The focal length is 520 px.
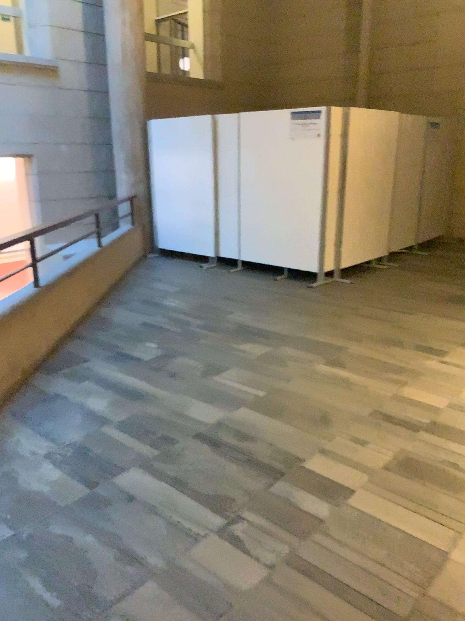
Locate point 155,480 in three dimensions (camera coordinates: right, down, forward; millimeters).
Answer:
(-354, 816, 2398)

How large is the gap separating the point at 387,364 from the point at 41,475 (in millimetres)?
2400

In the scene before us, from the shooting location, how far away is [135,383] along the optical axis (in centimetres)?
344

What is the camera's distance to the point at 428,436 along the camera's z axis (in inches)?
109

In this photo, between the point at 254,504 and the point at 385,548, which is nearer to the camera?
the point at 385,548

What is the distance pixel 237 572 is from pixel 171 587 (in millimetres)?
238

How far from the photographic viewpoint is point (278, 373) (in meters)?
3.56

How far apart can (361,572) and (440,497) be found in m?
0.63

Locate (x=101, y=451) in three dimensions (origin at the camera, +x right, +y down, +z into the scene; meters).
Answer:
(-0.66, 0.75, 2.64)

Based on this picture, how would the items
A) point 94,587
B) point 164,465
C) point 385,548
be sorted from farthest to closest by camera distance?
1. point 164,465
2. point 385,548
3. point 94,587

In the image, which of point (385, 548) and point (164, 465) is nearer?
point (385, 548)

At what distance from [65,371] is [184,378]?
0.85 metres

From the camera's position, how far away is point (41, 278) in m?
3.99

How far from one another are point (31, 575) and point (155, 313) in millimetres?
3150

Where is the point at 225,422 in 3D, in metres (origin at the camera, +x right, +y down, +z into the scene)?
(-0.04, 0.67, 2.92)

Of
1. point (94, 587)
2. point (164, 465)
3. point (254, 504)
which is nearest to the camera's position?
point (94, 587)

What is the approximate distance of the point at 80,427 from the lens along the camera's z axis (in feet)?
9.47

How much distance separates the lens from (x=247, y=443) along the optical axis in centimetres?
269

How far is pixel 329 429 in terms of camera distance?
9.29 feet

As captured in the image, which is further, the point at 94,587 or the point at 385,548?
the point at 385,548

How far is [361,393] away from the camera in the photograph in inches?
128

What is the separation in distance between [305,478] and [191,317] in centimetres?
253

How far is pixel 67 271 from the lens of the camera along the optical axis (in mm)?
4516
